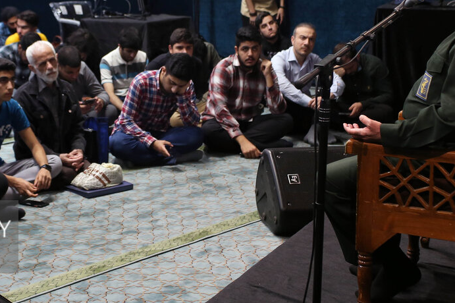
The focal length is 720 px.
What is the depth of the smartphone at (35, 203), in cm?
400.8
